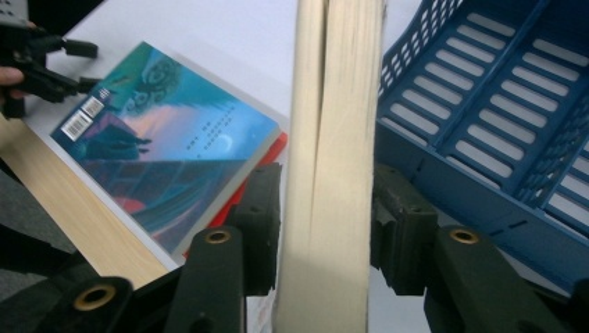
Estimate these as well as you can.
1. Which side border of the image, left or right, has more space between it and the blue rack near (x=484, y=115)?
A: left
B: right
A
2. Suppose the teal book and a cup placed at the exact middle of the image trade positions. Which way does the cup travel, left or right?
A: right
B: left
B
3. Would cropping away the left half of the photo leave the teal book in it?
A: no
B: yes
A
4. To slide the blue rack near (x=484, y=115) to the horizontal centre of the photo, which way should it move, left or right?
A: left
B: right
A
